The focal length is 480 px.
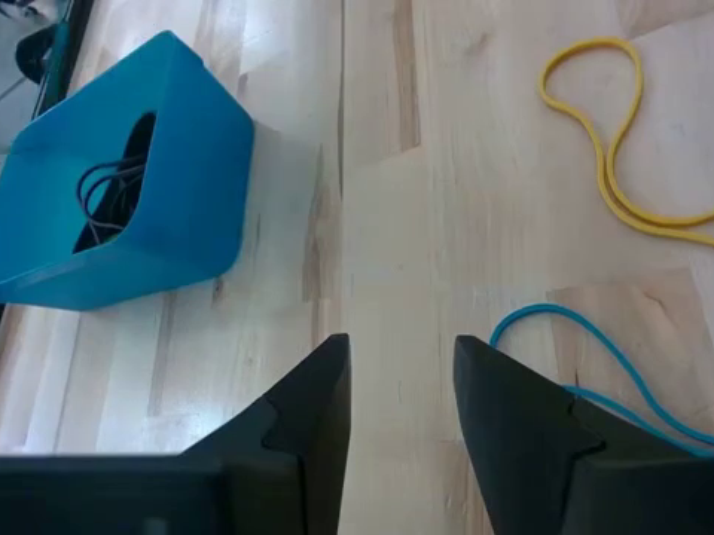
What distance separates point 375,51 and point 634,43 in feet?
0.419

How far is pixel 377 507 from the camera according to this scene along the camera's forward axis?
17.6cm

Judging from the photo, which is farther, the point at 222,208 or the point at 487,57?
the point at 222,208

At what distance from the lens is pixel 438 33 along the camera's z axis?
0.781 ft

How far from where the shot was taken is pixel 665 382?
14.0 centimetres

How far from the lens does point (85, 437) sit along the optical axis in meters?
0.292

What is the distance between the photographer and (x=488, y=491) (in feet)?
0.281

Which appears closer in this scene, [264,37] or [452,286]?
[452,286]

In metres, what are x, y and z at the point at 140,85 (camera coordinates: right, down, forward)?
(-0.130, -0.110, 0.290)

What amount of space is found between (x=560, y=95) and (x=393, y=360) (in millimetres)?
124

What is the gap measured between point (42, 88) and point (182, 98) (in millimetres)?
368

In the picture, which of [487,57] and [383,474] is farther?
[487,57]

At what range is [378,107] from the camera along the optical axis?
9.63 inches

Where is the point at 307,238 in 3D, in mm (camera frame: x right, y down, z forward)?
(-25, -14, 242)

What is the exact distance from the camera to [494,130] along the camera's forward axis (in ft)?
0.660

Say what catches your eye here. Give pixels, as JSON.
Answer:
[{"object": "blue bin", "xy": [104, 171]}]

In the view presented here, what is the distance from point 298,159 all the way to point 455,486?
0.181m

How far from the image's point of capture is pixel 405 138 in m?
0.227
